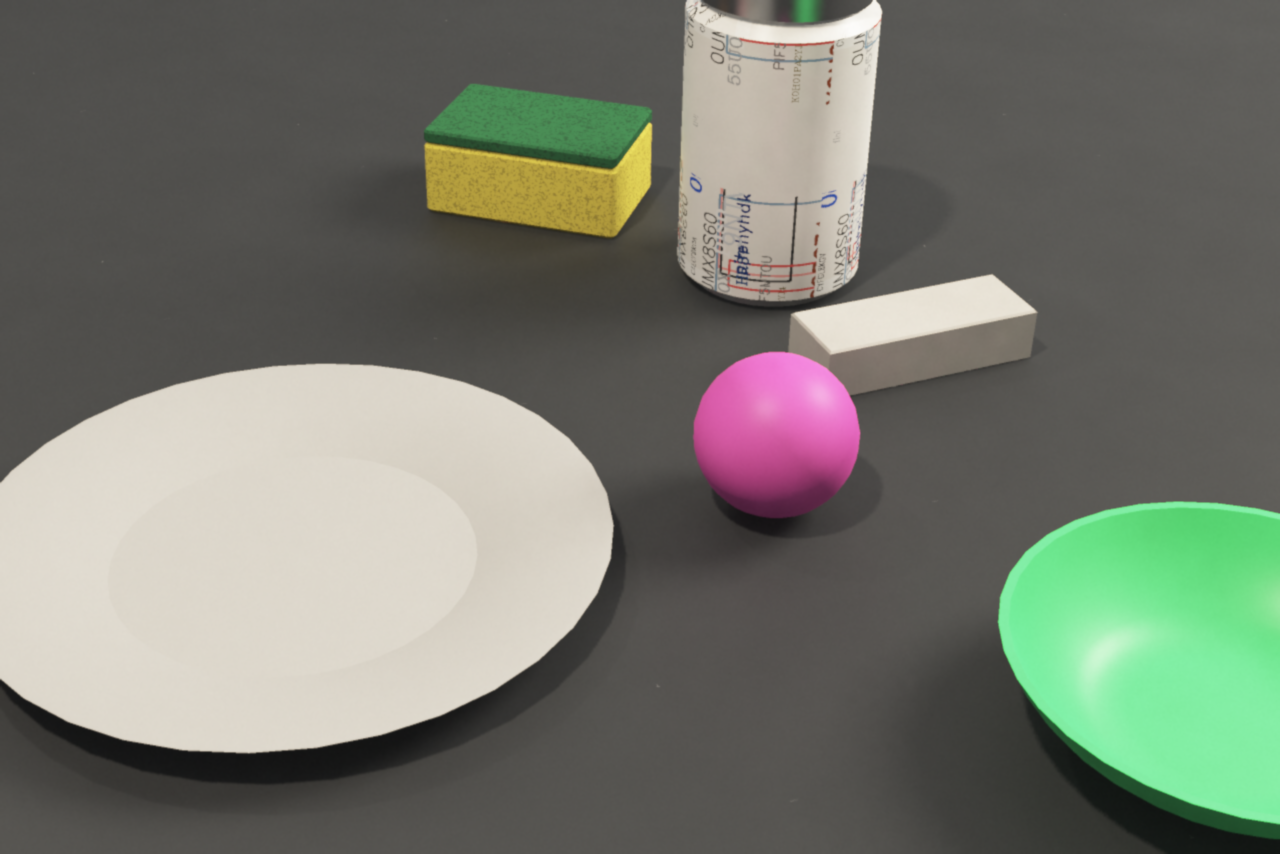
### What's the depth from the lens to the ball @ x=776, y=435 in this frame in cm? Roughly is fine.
59 centimeters

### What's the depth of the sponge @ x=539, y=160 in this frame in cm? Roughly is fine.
79 centimeters

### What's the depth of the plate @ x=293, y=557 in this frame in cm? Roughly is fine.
60 centimeters

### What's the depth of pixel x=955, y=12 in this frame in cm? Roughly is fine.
105 centimeters

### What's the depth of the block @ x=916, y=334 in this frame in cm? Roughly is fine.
69 centimeters

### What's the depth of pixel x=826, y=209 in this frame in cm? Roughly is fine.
73 centimeters

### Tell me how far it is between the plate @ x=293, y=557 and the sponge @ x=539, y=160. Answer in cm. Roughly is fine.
26 centimeters

